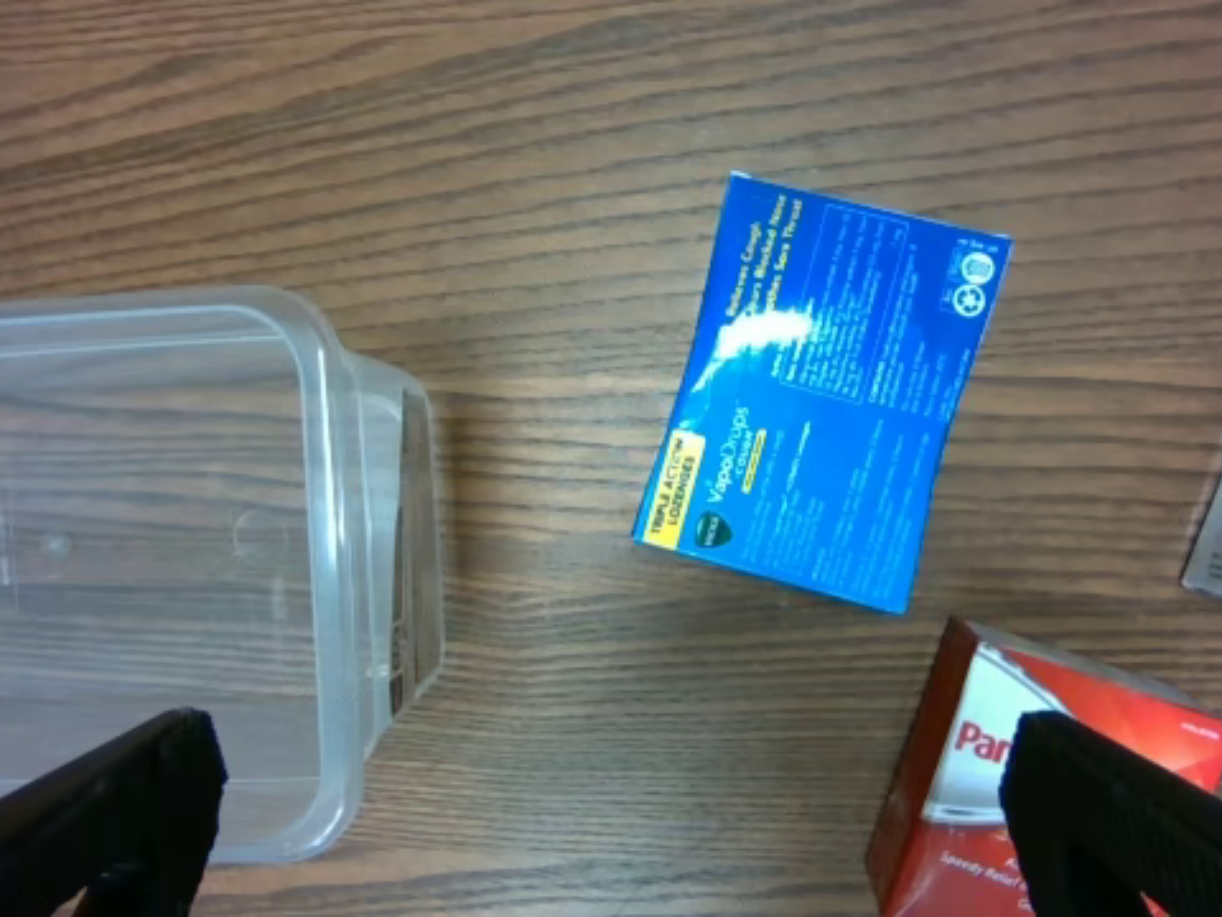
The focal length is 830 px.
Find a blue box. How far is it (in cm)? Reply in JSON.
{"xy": [849, 289], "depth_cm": 23.5}
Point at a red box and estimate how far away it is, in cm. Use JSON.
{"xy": [945, 874], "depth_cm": 23.1}
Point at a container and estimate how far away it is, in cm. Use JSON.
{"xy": [126, 538], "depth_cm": 30.2}
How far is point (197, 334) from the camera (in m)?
0.200
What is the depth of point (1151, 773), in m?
0.075
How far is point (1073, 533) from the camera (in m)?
0.255
